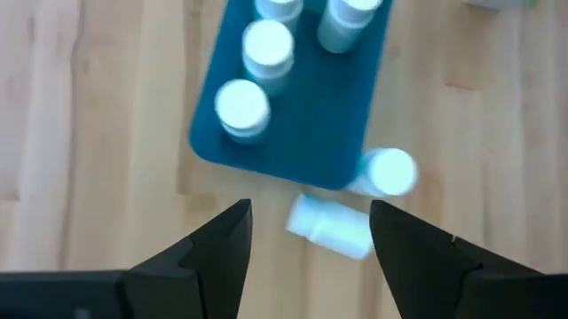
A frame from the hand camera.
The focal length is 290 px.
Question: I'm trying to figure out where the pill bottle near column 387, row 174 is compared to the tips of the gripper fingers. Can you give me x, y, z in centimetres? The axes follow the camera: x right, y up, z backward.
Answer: (6.5, 1.2, -10.3)

